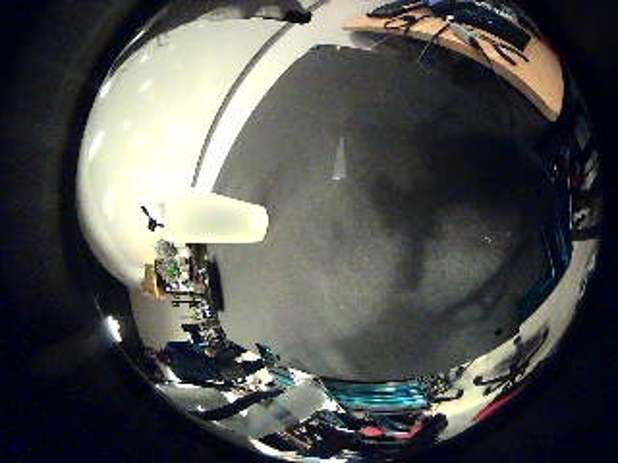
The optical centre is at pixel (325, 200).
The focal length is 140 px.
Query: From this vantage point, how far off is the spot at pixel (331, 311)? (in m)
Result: 0.145 m
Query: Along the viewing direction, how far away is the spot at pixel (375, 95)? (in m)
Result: 0.174 m
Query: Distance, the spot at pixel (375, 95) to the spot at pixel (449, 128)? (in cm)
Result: 11.2 cm
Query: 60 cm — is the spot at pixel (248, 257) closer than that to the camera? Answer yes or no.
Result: yes
